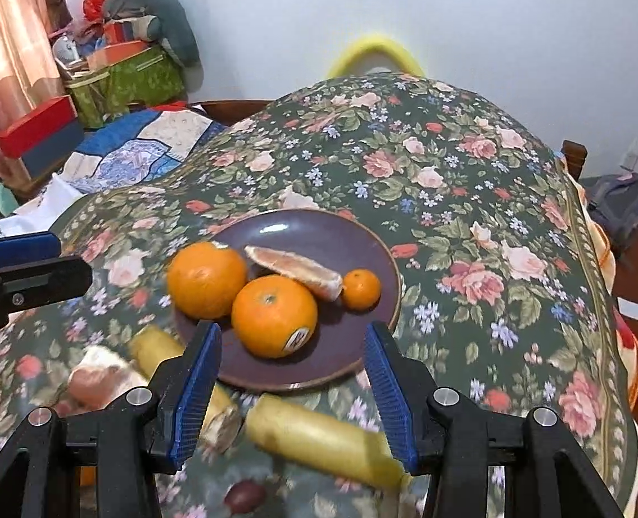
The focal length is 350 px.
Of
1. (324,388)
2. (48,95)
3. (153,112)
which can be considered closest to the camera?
(324,388)

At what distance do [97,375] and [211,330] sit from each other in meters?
0.191

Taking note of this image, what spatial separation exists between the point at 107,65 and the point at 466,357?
1627 millimetres

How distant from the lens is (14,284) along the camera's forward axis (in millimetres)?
94

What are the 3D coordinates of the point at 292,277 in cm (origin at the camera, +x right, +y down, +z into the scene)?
(-2.0, 1.4, 25.9)

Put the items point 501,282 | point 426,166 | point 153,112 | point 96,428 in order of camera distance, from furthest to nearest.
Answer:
point 153,112 → point 426,166 → point 501,282 → point 96,428

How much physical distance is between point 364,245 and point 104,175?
2.658 feet

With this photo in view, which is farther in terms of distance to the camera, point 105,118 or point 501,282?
point 105,118

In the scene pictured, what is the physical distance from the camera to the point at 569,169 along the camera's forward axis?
0.674m

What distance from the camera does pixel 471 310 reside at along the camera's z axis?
0.914 ft

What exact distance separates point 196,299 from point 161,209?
195 mm

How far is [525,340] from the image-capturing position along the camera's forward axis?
26.1cm

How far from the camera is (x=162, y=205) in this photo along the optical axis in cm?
39.7

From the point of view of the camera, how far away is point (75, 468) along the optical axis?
5.8cm

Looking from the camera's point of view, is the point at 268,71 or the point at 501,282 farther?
the point at 268,71

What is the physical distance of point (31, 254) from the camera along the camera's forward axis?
0.444ft

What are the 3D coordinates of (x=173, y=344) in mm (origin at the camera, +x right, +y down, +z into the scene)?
(-108, 65, 241)

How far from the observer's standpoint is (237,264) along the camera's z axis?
26.9cm

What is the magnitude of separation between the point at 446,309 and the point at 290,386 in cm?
14.4

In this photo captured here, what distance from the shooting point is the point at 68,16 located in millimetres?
1219

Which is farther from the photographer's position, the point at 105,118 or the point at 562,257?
the point at 105,118

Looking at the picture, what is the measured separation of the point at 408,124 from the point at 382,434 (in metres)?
0.453

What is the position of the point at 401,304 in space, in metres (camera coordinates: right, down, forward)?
(0.069, 0.038, 0.285)
